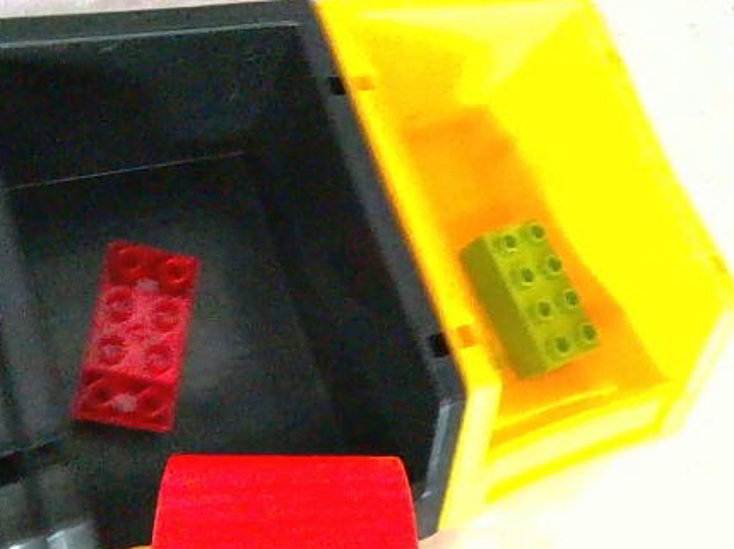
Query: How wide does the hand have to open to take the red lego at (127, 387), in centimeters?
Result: 3.2 centimeters
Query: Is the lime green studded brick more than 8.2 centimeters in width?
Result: No
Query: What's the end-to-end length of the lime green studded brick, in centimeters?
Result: 6.2 centimeters
